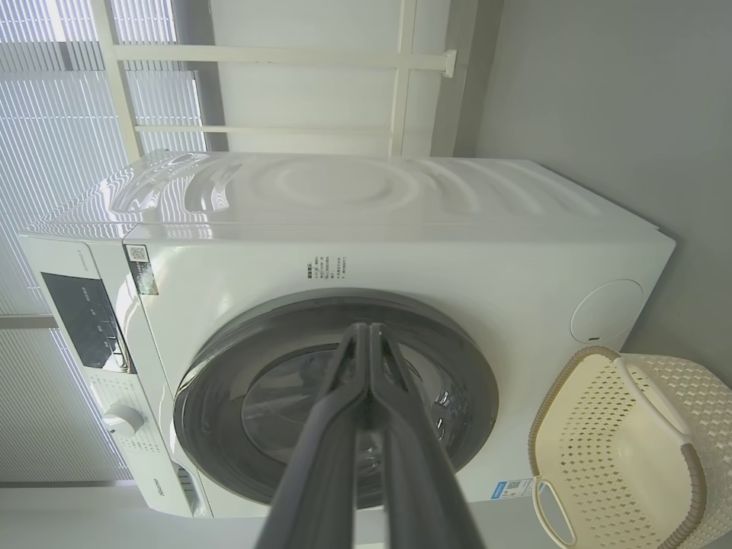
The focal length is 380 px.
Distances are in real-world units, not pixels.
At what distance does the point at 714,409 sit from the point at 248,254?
0.552m

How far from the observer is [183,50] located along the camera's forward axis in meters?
1.196

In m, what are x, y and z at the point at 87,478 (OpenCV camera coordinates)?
(-1.762, 1.283, 2.176)

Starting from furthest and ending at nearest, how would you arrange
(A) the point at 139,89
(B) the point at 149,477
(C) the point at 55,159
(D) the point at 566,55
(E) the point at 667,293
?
(C) the point at 55,159 > (A) the point at 139,89 > (D) the point at 566,55 > (B) the point at 149,477 > (E) the point at 667,293

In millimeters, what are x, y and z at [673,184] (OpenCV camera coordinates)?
(436, -127, 538)

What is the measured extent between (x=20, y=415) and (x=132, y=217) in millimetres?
2332

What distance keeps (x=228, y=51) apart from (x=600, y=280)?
1239mm

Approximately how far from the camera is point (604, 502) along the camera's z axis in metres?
0.556

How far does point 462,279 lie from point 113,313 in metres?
0.445

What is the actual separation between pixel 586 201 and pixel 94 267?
28.73 inches

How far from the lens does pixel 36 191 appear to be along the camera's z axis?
1457mm

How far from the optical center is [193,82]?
1262 mm

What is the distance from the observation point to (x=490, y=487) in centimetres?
72.5

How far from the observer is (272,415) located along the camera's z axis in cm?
58.1

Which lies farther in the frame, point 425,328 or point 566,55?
point 566,55

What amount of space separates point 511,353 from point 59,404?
2.386 meters

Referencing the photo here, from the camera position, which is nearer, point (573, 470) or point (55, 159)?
point (573, 470)

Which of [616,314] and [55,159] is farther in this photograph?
[55,159]

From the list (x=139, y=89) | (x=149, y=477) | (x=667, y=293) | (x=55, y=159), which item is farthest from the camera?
(x=55, y=159)

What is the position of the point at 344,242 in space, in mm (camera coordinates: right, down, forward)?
(-27, -38, 448)

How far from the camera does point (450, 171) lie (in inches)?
31.78

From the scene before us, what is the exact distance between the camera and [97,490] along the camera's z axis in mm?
2154

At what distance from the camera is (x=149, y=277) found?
0.439m
